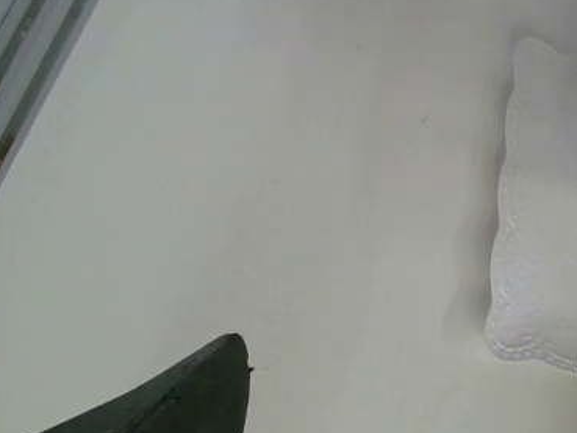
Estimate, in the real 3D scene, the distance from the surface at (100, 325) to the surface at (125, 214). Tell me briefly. Roughly 0.073 m in a straight line.
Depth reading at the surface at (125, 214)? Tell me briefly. 0.464 m or so.
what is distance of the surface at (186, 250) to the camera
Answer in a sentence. Its depth is about 0.458 m.
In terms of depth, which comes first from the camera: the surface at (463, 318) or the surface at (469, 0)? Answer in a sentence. I'd say the surface at (463, 318).
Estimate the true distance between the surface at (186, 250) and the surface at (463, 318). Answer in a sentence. The distance is about 0.191 m.
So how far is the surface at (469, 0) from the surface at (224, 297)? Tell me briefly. Roughly 0.297 m in a straight line.
